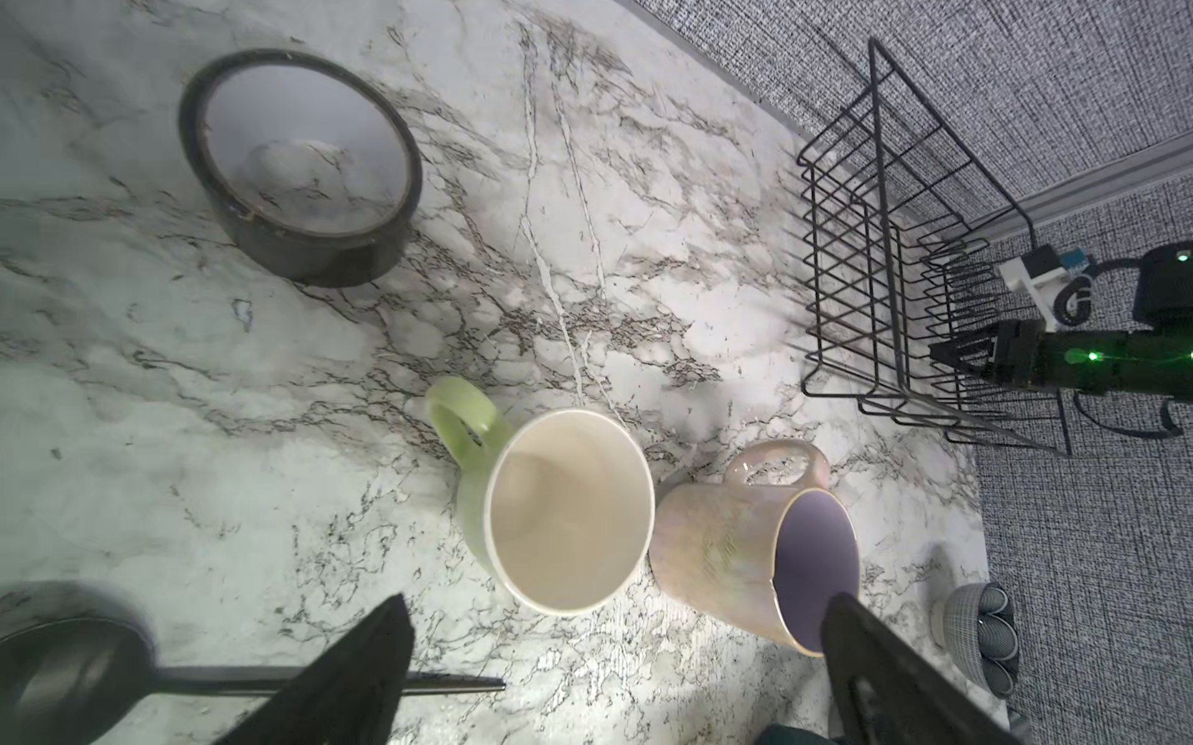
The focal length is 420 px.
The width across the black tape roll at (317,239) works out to 9 cm.
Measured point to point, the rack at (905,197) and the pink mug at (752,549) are 72 cm apart.
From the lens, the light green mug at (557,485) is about 28 cm away.
